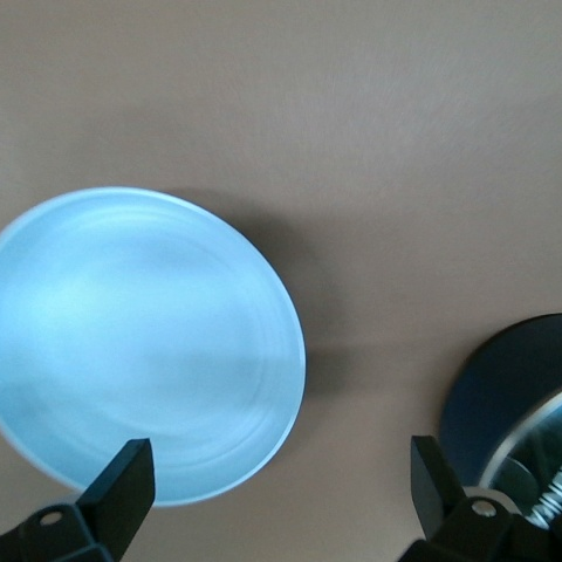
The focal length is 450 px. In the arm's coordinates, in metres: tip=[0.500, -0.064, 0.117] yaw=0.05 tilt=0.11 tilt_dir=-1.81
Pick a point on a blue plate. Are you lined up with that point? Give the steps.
Blue plate: at (134, 351)
Going straight down, the gripper lands at: (296, 347)
Error right in the image ≈ -0.104 m
Error up in the image ≈ -0.009 m
Image right, in the arm's axes = (cos(yaw), sin(yaw)) = (cos(0.05), sin(0.05)) = (0.999, 0.050)
Image up, in the arm's axes = (-sin(yaw), cos(yaw)) = (-0.050, 0.999)
Move = error right × image right + error up × image up = -0.104 × (0.999, 0.050) + (-0.009) × (-0.050, 0.999) = (-0.103, -0.014) m
New position = tip + move = (0.500, -0.064) + (-0.103, -0.014) = (0.397, -0.078) m
Length of the move = √((-0.103)² + (-0.014)²) = 0.104 m
Lined up (within 0.02 m)? 0.104 ≥ 0.02, so no
